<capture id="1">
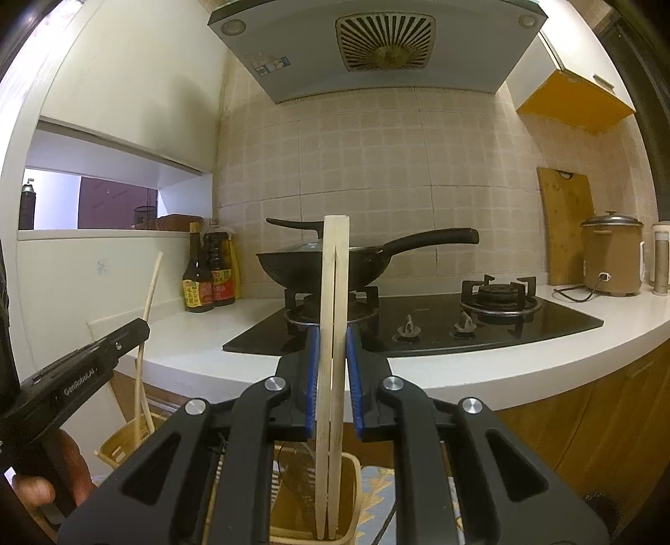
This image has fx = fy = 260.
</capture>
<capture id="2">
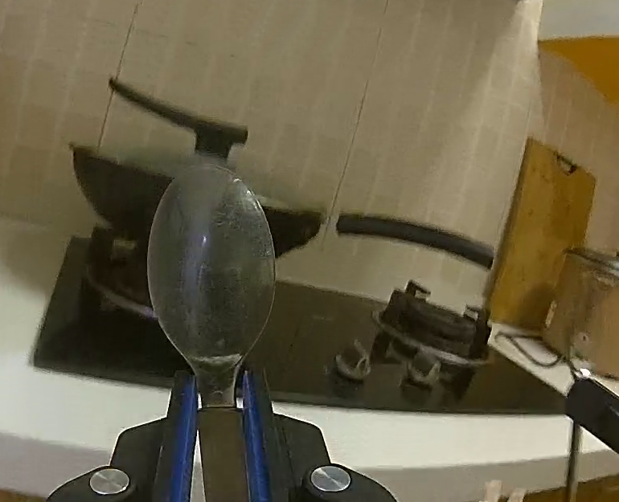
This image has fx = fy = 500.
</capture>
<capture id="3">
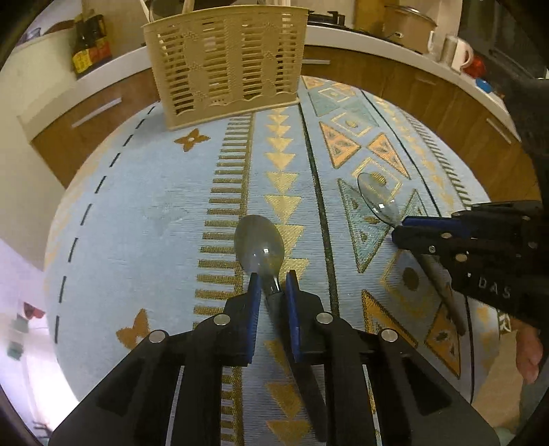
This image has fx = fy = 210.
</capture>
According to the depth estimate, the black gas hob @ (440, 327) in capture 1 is 44.0 cm from the camera.
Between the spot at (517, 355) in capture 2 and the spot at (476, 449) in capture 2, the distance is 49.5 cm.
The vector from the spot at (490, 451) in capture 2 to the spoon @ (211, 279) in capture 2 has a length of 43.6 cm.
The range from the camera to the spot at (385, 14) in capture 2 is 90.9 cm.
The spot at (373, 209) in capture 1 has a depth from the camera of 84.0 cm.
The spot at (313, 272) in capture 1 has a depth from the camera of 48.7 cm.
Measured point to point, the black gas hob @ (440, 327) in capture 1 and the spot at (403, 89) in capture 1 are 86.3 cm apart.
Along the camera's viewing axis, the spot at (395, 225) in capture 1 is 83.2 cm out.
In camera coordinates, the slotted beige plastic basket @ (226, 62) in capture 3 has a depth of 17.6 cm.
